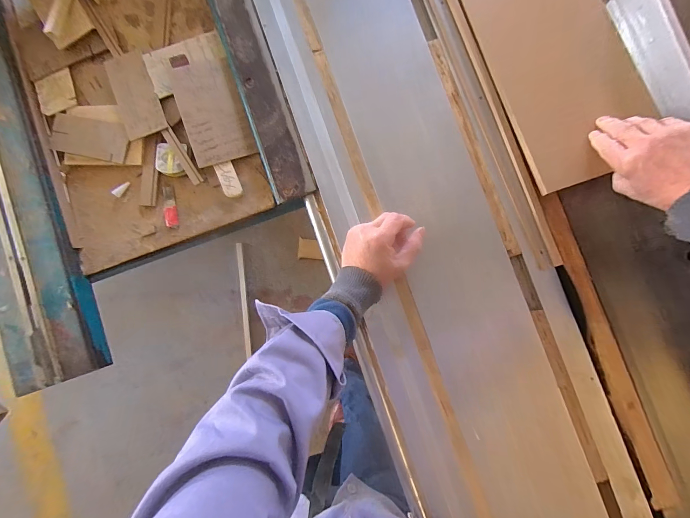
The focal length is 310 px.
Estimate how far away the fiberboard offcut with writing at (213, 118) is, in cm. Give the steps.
Edges: (183, 55), (220, 163)
Real size: about 19.3 cm
Apparent size = sqrt((220 - 183)^2 + (163 - 55)^2) = 114 px
Distance from the camera = focal length * real size / apparent size = 310 * 19.3 / 114 = 52.5 cm
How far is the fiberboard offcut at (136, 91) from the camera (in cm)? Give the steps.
Edges: (120, 55), (149, 135)
Real size: about 14.6 cm
Apparent size = sqrt((149 - 120)^2 + (135 - 55)^2) = 85 px
Distance from the camera = focal length * real size / apparent size = 310 * 14.6 / 85 = 53.2 cm
